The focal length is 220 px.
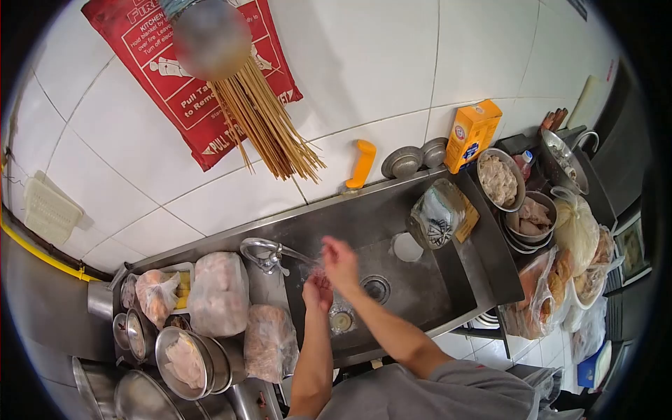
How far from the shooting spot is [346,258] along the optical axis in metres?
0.442

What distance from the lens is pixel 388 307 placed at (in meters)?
0.692

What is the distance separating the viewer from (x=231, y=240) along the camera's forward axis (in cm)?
56.5

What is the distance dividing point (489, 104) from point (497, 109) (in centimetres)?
2.1

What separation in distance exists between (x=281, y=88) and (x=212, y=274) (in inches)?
19.44

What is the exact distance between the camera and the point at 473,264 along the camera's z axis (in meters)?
0.498

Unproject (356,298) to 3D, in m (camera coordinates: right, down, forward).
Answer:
(0.059, 0.179, 0.420)

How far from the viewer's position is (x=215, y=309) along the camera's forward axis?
42.7cm

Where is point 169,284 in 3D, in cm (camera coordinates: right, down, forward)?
(-42.4, 19.4, 44.1)

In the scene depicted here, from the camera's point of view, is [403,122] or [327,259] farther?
[327,259]

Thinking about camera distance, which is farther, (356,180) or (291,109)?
(356,180)

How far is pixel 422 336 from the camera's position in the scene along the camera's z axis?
1.088 ft

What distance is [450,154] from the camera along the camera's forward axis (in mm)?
452

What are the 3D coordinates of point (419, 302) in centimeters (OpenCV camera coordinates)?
(31.9, 31.7, 66.3)

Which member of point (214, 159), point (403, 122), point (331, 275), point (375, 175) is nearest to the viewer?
point (214, 159)

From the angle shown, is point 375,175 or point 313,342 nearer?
point 313,342

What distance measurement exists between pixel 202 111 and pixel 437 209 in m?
0.484

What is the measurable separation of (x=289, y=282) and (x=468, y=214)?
63.5 cm

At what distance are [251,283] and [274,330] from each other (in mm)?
181

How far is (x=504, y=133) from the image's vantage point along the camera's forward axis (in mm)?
465

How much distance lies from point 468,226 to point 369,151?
1.216ft

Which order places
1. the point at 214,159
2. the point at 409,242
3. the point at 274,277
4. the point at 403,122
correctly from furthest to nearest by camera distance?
the point at 409,242
the point at 274,277
the point at 403,122
the point at 214,159

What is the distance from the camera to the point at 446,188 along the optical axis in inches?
19.83
